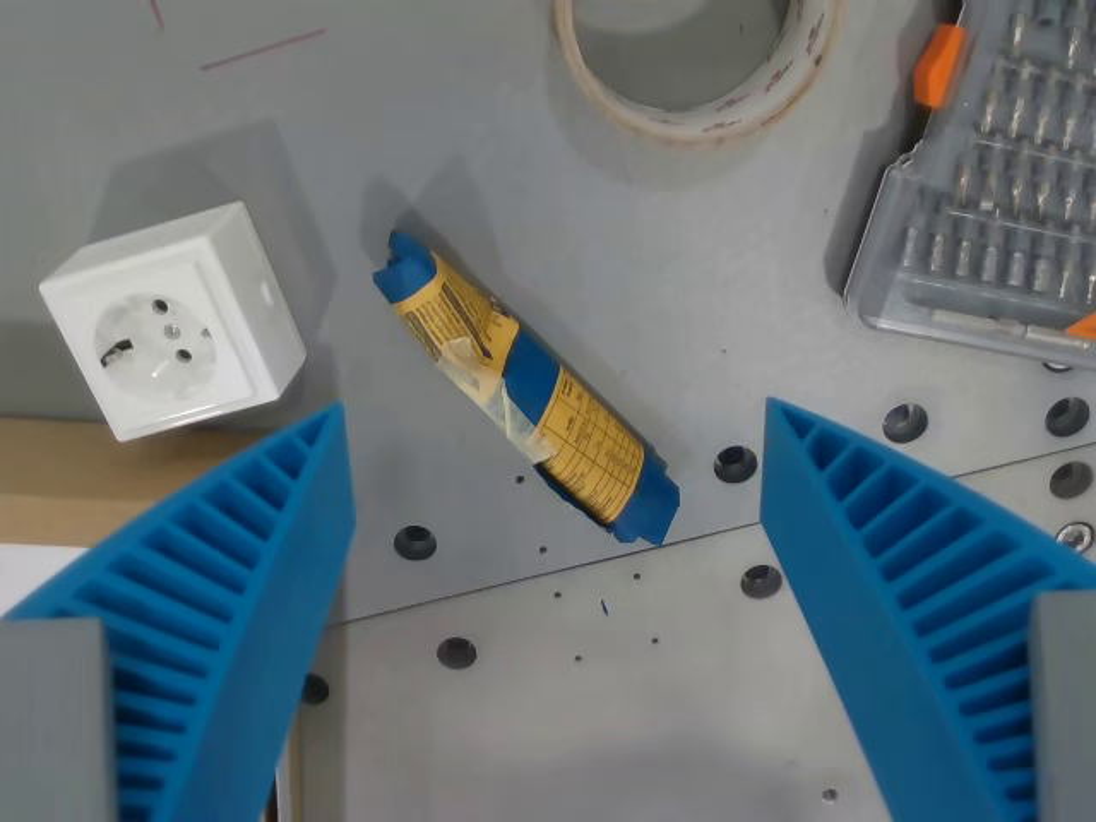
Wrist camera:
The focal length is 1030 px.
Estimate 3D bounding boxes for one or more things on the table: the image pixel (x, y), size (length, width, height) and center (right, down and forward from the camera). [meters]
1. white power socket: [185, 321], [0.065, 0.063, 0.049], [-0.130, -0.034, 0.371] m
2. blue and yellow wrapper: [591, 459], [0.148, 0.031, 0.037], [-0.007, -0.008, 0.393] m

